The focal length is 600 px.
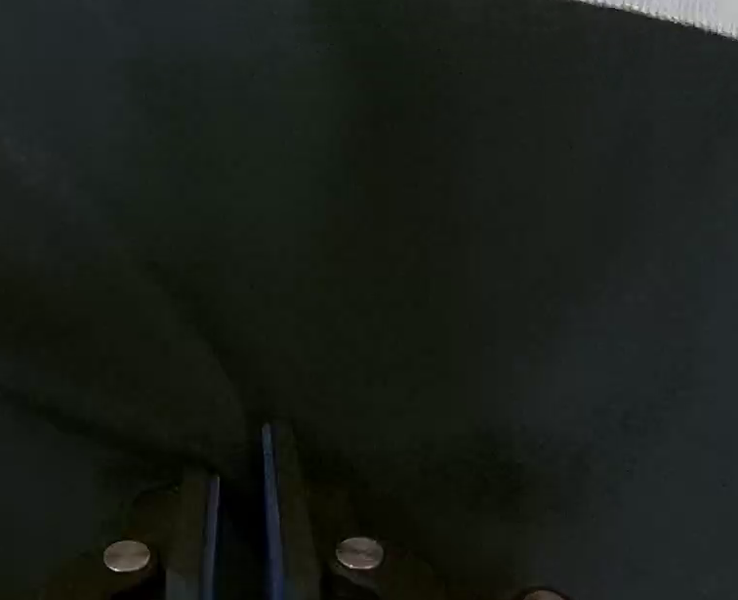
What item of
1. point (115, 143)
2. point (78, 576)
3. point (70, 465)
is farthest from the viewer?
point (115, 143)

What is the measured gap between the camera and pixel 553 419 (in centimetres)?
12.4

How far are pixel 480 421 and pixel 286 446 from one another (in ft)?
0.138

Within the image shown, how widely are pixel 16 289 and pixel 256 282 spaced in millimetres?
61

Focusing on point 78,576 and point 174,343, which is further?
point 174,343

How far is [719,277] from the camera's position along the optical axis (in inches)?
5.42

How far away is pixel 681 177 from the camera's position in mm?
148

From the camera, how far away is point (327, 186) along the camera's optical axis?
0.141 m

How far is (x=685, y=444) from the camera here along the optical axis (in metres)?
0.123

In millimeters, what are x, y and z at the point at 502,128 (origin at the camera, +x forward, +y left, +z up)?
(149, -35, 43)

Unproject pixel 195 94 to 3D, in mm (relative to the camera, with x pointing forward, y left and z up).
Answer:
(153, 46, 56)

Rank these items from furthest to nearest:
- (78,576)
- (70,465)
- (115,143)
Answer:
(115,143), (70,465), (78,576)

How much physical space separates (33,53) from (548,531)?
0.638 ft

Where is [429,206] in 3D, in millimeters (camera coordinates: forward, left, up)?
(140, -14, 22)

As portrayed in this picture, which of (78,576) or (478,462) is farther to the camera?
(478,462)

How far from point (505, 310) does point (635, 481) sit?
49 mm

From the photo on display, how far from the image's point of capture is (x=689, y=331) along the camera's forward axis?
0.434ft

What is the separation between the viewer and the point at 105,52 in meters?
0.159

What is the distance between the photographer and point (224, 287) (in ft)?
0.439

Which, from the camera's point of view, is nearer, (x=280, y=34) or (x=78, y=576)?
(x=78, y=576)

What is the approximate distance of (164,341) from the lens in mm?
128

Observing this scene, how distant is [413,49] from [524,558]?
0.424ft

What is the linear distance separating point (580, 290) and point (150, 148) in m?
0.113
